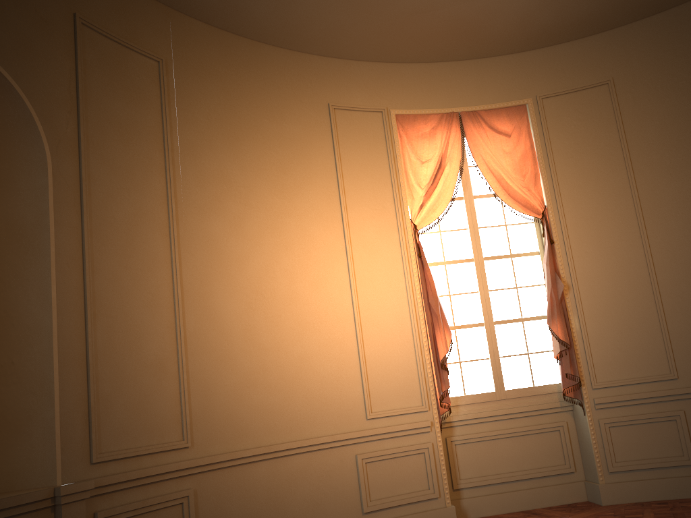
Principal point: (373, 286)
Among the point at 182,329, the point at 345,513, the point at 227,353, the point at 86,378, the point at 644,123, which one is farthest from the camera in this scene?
the point at 644,123

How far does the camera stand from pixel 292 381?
15.2 feet

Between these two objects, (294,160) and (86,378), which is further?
(294,160)

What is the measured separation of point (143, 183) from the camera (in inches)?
160

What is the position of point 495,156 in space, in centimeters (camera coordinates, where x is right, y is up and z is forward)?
(117, 125, 573)

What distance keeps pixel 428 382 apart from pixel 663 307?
7.06ft

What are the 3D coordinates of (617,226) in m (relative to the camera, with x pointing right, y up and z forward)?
(2.22, 0.54, 5.42)

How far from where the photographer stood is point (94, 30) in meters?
3.97

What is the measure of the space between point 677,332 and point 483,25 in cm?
319

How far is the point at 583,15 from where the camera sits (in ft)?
17.7

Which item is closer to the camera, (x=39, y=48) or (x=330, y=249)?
(x=39, y=48)

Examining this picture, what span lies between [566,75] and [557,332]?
8.16ft

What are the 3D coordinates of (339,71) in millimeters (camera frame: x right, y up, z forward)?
(-316, 1992, 5547)

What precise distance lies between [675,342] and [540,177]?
1.90m

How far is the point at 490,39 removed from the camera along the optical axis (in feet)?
18.3

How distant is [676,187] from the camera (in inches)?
208

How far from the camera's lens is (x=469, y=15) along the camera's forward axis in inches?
204

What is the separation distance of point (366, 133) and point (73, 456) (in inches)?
142

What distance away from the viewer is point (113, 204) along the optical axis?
3828mm

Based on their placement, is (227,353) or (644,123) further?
(644,123)

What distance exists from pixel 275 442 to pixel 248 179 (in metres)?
2.06

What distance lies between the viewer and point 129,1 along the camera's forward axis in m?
4.31

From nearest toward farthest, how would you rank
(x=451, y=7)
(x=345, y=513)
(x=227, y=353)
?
(x=227, y=353) → (x=345, y=513) → (x=451, y=7)
